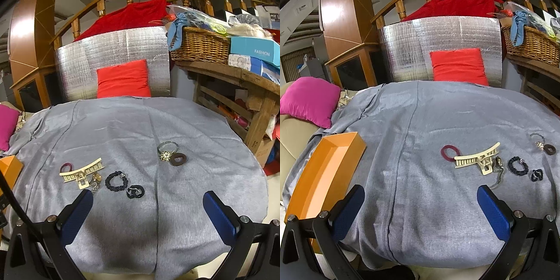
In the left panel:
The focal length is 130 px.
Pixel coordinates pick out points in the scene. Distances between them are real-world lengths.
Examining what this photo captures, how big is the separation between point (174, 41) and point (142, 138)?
0.587m

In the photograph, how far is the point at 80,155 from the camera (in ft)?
1.317

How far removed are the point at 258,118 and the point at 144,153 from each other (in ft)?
1.679

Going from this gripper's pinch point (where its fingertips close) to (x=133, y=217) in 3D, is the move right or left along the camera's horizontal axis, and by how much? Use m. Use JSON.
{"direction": "left", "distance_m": 0.022}

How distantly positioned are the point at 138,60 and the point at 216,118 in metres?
0.781

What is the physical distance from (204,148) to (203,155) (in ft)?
0.124

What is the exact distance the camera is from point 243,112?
0.528 metres

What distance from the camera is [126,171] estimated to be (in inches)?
12.31

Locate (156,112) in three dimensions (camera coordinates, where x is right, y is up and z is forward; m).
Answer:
(0.070, 0.120, 0.577)

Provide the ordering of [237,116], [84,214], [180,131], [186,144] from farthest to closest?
[237,116]
[180,131]
[186,144]
[84,214]

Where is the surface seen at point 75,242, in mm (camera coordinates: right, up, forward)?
(-137, -203, 187)

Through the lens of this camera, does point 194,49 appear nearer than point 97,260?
No

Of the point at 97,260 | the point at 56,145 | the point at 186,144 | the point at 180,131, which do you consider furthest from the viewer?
the point at 56,145

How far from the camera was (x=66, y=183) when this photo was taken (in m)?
0.305

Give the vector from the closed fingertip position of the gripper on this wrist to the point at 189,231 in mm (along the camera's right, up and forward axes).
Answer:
(78, -113, 56)

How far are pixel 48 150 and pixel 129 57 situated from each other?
907 mm

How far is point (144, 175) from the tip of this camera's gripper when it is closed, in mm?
174

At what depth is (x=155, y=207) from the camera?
0.745 ft

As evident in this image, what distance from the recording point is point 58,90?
103.1 cm

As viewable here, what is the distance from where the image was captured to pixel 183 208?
0.709 feet

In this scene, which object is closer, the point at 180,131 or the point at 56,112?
the point at 180,131

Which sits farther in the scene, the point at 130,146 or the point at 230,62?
the point at 230,62

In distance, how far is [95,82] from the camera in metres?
1.054

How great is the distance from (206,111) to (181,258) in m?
0.623

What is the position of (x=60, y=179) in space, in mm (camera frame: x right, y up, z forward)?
(-229, -107, 320)

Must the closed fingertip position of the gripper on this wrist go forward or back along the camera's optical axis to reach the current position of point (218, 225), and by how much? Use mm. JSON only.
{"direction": "back", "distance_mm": 58}

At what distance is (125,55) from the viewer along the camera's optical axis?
926 mm
